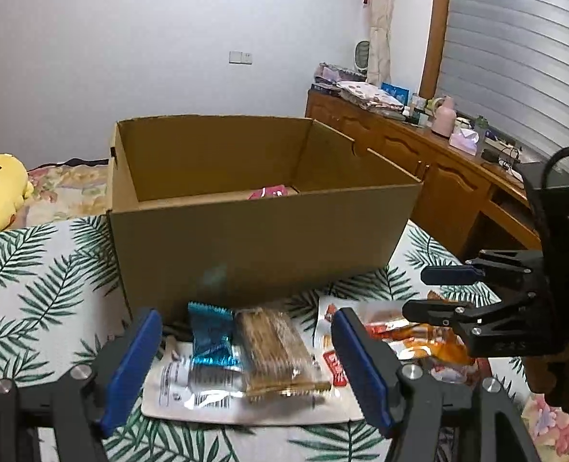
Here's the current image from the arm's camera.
Checking: how far is pixel (192, 95) from pixel (9, 112) (centimetres)? Looks like 125.3 centimetres.
Which object lies further away from the lens, pixel (169, 83) or pixel (233, 242)? Pixel (169, 83), it's more distant.
Is pixel (477, 219) nearer to the camera than pixel (192, 95), or the other way round? Pixel (477, 219) is the nearer one.
Tell me how far into the scene pixel (9, 112) sits, measured from the camera. Give it in centimetres. It's 111.1 centimetres away.
how far apart pixel (169, 83) and pixel (317, 114)
Give it in centimetres. Roughly 110.5 centimetres.
Estimate depth: pixel (20, 266). Give it in centimetres. Roughly 23.6 centimetres.
distance from camera to pixel (317, 114) (centimetres)? Around 213.4 centimetres.
Calculate the distance from pixel (477, 219) to pixel (20, 266). Give it in centimetres. Straight line: 156.7 centimetres.
